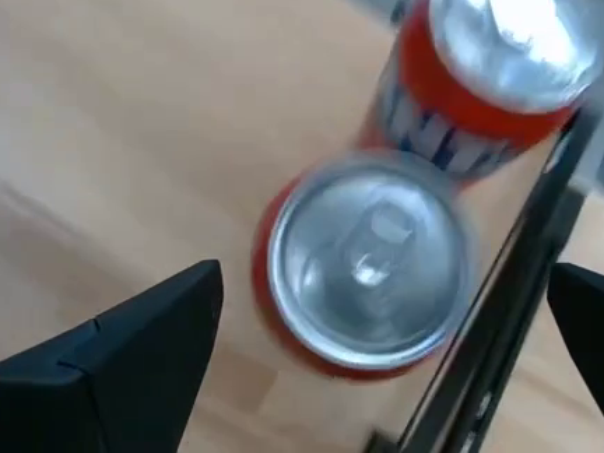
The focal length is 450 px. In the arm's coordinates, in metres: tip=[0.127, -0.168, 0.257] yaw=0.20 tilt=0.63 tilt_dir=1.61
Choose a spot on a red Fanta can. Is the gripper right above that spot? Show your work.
Red Fanta can: pixel (492, 67)
Going straight down, the gripper lands at: (389, 282)
Error right in the image ≈ 0.031 m
Error up in the image ≈ 0.063 m
Image right, in the arm's axes = (cos(yaw), sin(yaw)) = (cos(0.20), sin(0.20)) = (0.980, 0.199)
Image up, in the arm's axes = (-sin(yaw), cos(yaw)) = (-0.199, 0.980)
Move = error right * image right + error up * image up = 0.031 * (0.980, 0.199) + 0.063 * (-0.199, 0.980) = (0.018, 0.068) m
Goal = tip + move = (0.127, -0.168) + (0.018, 0.068) = (0.145, -0.100) m
Length of the move = sqrt(0.018^2 + 0.068^2) = 0.070 m
Lined up (within 0.02 m)? 0.070 >= 0.02, so no
